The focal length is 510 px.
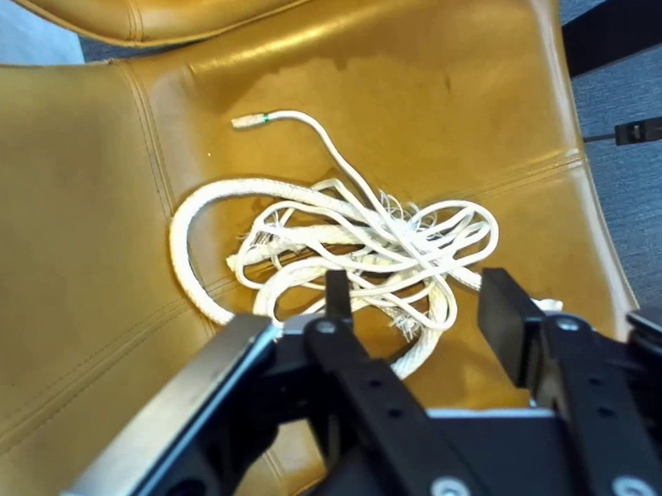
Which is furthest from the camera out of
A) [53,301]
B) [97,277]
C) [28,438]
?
[97,277]

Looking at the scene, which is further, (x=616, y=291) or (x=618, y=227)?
(x=618, y=227)

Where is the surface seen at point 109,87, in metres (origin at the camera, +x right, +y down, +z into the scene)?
(-0.178, -0.129, 0.407)

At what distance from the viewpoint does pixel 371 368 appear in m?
0.101

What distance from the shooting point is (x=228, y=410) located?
10.0 cm

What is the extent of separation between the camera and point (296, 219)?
48.1 centimetres

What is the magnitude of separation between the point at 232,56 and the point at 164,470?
436 mm

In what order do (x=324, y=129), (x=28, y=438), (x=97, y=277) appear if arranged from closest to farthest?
(x=28, y=438) < (x=97, y=277) < (x=324, y=129)

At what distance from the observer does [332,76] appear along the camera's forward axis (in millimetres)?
467

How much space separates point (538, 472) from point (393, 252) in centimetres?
40.5

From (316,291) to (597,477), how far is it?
1.374ft

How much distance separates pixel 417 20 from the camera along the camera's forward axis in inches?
18.34

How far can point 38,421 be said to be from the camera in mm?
278

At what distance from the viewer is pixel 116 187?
0.395 meters

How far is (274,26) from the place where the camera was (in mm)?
458

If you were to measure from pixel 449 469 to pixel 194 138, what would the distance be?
1.414 feet

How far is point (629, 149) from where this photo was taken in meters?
1.289

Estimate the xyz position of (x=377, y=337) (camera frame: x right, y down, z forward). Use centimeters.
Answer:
(4.5, 8.8, 49.3)

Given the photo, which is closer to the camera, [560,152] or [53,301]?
[53,301]

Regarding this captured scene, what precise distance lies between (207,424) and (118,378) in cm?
30.1

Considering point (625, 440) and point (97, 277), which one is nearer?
point (625, 440)

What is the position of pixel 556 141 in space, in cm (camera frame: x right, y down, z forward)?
(22.2, -10.5, 49.8)

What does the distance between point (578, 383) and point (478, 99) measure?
1.428ft
